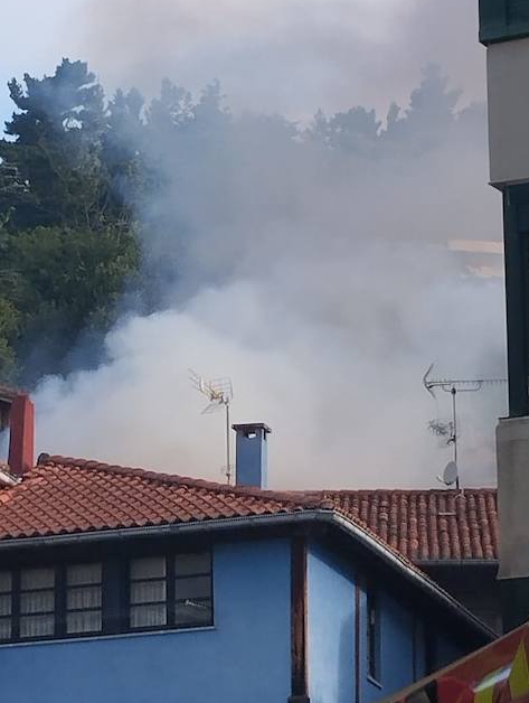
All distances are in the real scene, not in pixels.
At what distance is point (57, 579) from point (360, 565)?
445 centimetres

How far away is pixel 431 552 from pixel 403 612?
2770 mm

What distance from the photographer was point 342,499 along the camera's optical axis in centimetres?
4538

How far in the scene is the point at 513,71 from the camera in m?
17.3

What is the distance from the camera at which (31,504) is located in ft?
122

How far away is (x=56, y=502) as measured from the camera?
3718 cm

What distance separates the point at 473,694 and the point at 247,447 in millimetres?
39419

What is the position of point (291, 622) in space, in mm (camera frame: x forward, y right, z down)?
(34237, 366, 3688)

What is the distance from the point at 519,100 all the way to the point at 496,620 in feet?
81.1

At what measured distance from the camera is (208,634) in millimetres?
34602

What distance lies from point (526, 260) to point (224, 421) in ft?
181

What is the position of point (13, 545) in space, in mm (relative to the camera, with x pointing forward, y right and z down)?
(35273, -3517, 2723)

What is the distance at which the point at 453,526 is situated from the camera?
4264 centimetres

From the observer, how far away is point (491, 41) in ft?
56.9

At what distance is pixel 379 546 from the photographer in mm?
35997

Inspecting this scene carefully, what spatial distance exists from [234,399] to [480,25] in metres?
61.5

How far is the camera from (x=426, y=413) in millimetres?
77111

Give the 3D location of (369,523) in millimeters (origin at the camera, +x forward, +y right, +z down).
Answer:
(43379, 1807, 2952)
